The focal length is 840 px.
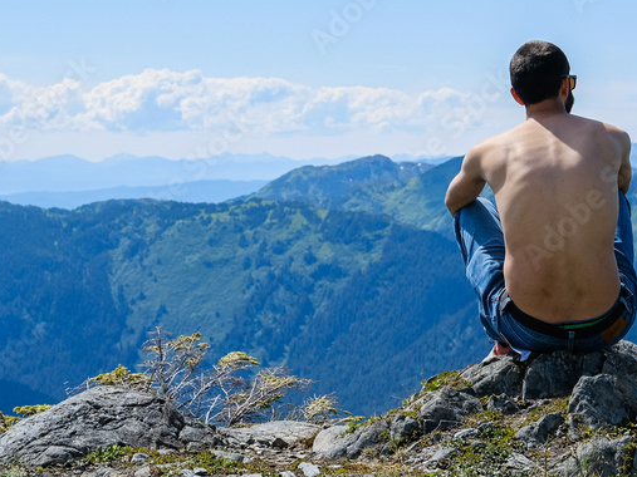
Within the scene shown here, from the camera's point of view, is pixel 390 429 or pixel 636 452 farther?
pixel 390 429

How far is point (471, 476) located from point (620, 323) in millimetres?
2424

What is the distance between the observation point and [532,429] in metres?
8.61

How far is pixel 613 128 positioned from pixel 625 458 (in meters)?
3.29

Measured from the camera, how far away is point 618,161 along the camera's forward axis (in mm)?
8536

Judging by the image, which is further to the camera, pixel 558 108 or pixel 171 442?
pixel 171 442

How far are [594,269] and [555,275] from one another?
1.25 ft

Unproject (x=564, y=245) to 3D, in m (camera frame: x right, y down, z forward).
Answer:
(2.41, 0.06, 8.31)

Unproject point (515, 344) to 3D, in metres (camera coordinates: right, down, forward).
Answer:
(2.21, 1.18, 9.62)

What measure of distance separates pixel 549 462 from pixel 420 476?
3.95 feet

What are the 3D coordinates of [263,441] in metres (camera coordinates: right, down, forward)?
(-0.71, 2.57, 10.88)

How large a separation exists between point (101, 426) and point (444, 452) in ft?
14.0

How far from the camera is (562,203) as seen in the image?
8.24 m

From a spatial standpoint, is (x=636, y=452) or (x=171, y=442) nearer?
(x=636, y=452)

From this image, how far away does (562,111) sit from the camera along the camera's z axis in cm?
876

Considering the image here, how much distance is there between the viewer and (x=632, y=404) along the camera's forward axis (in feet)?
27.9

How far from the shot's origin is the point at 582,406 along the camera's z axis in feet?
28.0

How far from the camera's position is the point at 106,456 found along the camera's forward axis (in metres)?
9.63

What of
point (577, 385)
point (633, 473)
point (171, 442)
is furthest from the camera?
point (171, 442)

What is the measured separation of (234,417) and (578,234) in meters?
14.1

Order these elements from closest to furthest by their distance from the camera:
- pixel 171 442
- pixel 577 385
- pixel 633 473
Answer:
pixel 633 473
pixel 577 385
pixel 171 442

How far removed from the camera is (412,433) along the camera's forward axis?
31.1ft

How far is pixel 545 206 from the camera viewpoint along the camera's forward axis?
8282 millimetres
